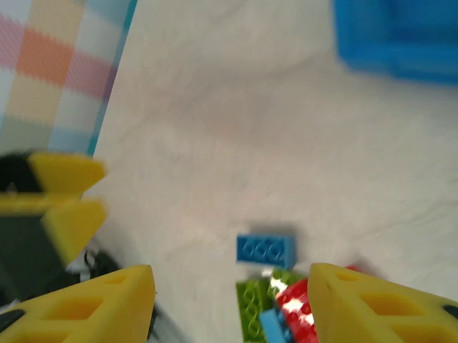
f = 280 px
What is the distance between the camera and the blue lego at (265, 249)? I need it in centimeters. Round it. The camera is 30 centimeters from the blue lego at (265, 249).
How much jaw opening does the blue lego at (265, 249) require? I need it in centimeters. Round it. 3 centimeters
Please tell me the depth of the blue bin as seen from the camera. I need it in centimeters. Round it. The blue bin sits about 23 centimeters away.
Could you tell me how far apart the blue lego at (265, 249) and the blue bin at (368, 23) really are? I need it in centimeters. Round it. Around 23 centimeters, point to point.
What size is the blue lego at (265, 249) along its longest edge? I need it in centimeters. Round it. Roughly 7 centimeters.
